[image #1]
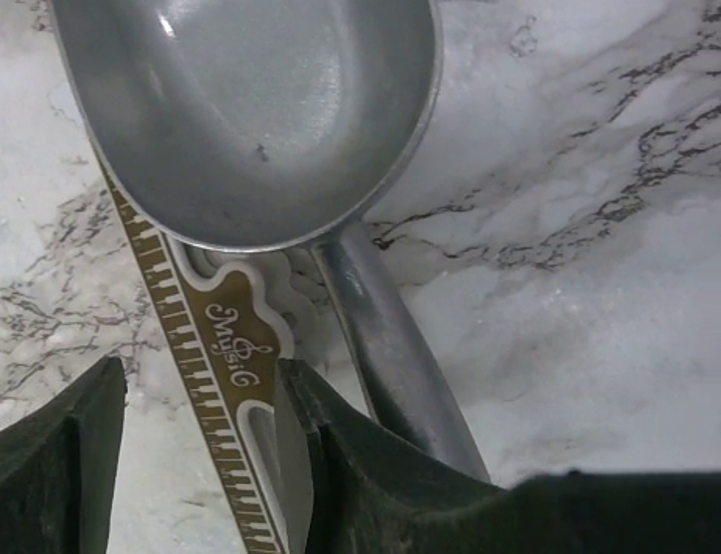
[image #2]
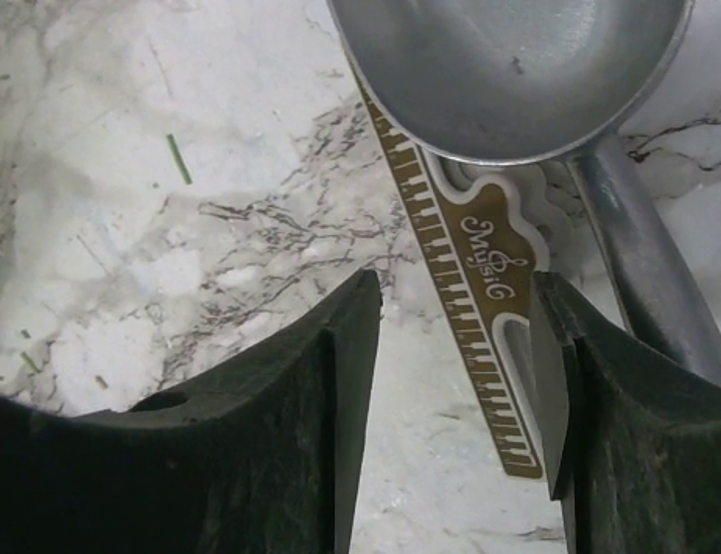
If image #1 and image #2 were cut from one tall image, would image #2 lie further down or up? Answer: down
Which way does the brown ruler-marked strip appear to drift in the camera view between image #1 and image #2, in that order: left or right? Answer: right
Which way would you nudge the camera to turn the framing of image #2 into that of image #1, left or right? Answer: right
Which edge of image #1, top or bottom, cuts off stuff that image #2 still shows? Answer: bottom
